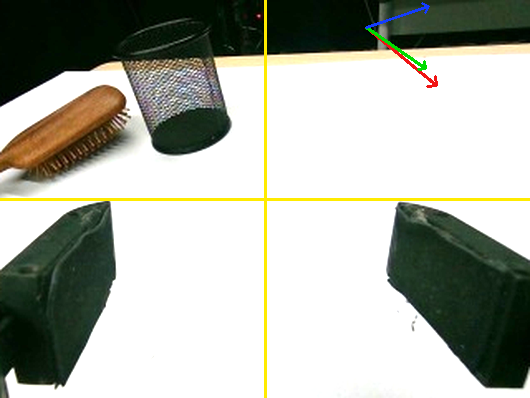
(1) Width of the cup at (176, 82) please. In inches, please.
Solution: 2.9 in
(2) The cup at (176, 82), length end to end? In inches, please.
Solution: 4.9 in
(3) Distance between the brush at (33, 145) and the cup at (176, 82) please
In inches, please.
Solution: 6.0 in
